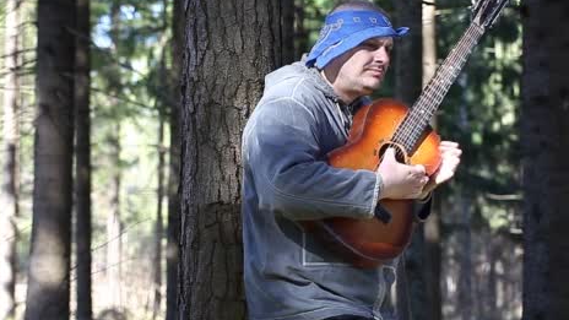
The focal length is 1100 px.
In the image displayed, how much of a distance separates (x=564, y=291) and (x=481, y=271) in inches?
1573

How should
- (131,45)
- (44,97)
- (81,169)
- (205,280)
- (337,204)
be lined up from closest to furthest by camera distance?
(337,204), (205,280), (44,97), (81,169), (131,45)

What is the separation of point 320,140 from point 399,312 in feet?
32.2

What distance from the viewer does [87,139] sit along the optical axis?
17.4 m

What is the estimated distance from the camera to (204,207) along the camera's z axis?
14.2 ft

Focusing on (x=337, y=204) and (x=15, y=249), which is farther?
(x=15, y=249)

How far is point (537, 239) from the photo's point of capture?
256 inches

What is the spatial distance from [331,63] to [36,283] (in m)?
8.54

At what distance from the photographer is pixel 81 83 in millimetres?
15187

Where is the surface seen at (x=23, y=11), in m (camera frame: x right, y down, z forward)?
(-6.40, -3.65, 27.27)

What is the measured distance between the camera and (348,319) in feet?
12.1

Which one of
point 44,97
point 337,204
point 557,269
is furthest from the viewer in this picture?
point 44,97

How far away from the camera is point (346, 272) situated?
3.76 meters

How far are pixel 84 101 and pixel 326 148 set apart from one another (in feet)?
40.0

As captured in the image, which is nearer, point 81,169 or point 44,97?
point 44,97

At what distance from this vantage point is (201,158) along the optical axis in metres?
4.34

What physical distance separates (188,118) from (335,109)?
72 cm

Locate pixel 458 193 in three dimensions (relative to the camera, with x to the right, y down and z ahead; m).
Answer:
(4.11, 0.78, 26.01)

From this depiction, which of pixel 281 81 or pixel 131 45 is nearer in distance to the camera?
pixel 281 81

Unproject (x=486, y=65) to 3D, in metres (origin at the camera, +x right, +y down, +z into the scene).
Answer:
(4.28, -2.00, 23.27)

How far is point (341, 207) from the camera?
142 inches

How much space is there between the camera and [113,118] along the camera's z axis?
24923mm

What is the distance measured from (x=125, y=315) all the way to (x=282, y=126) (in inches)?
639
